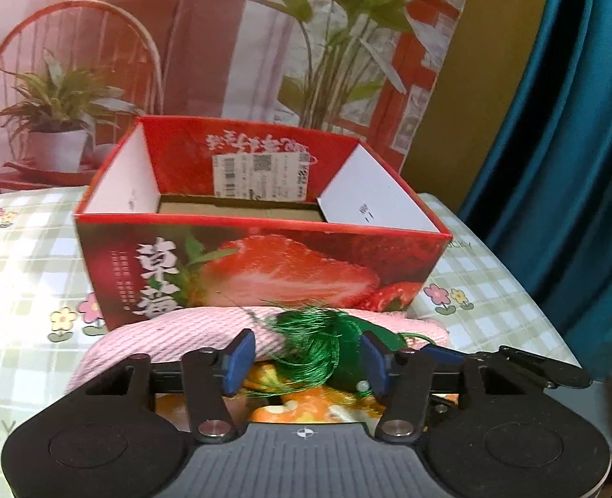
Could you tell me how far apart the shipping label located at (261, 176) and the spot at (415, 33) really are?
40.2cm.
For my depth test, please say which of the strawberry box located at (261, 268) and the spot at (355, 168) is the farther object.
The spot at (355, 168).
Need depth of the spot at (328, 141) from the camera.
40.4cm.
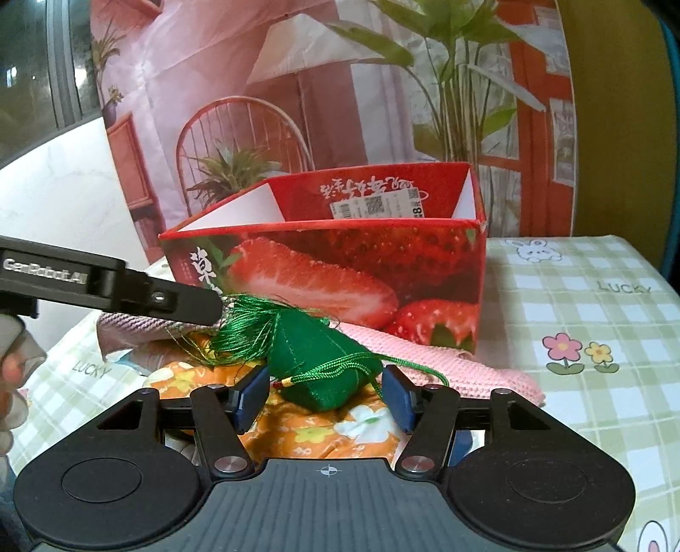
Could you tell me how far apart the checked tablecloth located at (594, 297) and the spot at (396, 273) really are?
27.0cm.
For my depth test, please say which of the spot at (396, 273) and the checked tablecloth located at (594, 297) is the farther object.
The checked tablecloth located at (594, 297).
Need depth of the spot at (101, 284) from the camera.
14.2cm.
